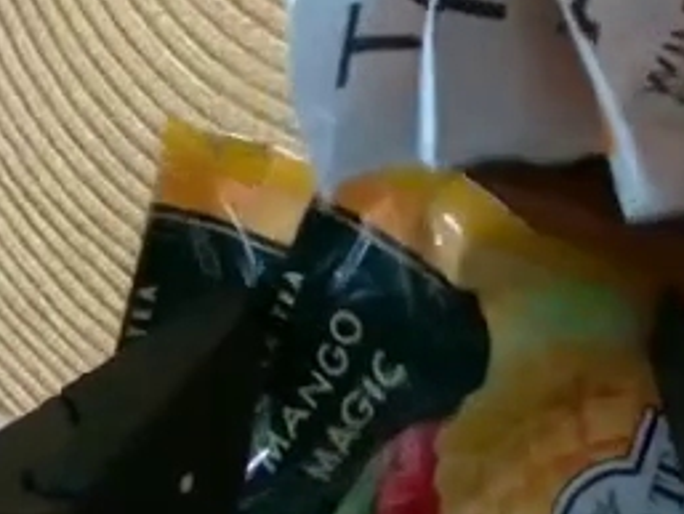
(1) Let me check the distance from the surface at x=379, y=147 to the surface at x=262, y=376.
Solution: Approximately 1.4 inches.
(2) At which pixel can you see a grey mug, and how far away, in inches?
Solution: Not visible.
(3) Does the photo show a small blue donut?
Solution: Nope.
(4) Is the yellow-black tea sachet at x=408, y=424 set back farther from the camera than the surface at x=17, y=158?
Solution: Nope.
